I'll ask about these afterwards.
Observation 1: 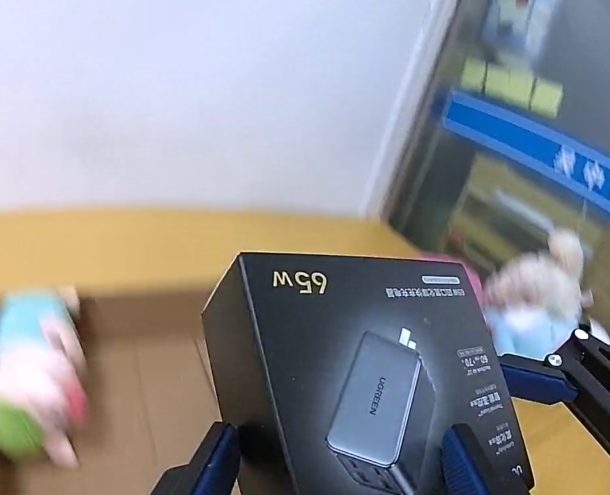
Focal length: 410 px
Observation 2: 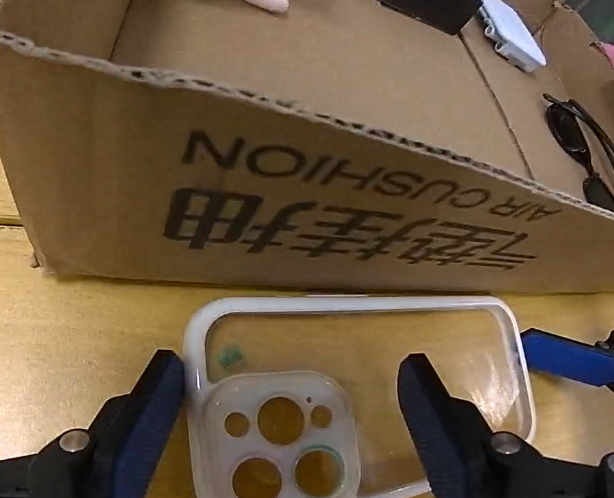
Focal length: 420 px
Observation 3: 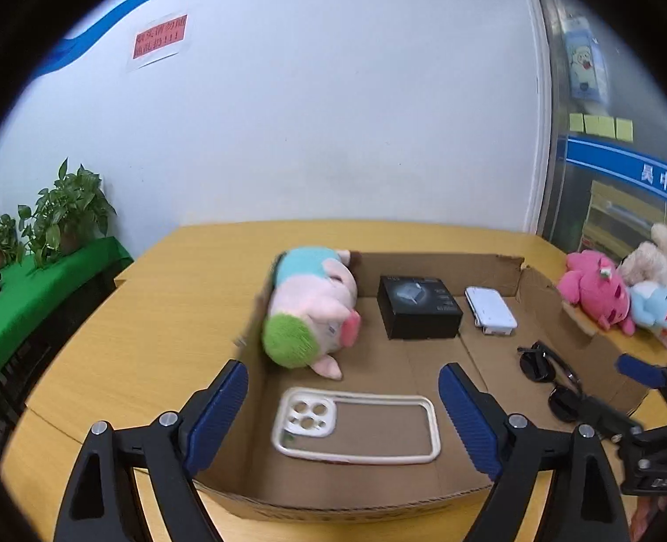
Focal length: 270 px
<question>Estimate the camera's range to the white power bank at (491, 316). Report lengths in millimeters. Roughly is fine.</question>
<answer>342</answer>
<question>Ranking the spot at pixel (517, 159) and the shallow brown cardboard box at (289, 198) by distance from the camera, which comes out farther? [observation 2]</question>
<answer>spot at pixel (517, 159)</answer>
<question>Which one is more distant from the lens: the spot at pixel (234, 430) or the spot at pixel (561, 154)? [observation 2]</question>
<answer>spot at pixel (561, 154)</answer>
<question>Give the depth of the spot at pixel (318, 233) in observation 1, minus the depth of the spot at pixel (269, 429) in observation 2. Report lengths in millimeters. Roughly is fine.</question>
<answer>863</answer>
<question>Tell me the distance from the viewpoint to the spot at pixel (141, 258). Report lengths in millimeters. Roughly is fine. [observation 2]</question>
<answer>106</answer>
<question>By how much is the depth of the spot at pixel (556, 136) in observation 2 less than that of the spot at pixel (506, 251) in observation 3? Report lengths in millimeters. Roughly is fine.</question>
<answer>379</answer>
